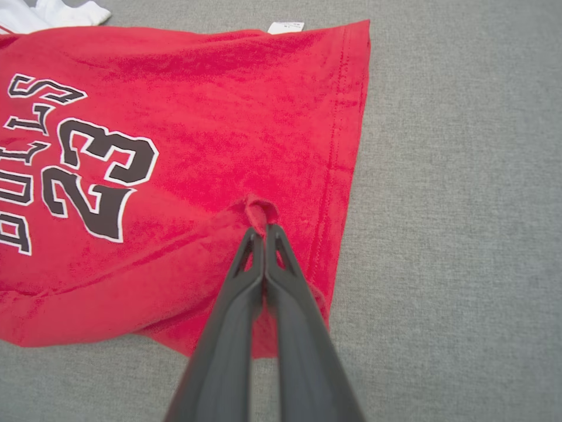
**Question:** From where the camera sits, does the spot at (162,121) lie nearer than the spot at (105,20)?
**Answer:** Yep.

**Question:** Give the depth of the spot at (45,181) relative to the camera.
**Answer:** 19.9 cm.

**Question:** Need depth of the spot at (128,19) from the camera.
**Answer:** 27.7 cm.

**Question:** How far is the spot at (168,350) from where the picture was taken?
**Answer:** 17.7 cm.

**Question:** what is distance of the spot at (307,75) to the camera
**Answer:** 22.3 cm.

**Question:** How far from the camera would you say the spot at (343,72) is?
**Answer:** 22.0 cm.

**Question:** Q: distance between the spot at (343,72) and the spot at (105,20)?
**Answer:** 25.4 cm.

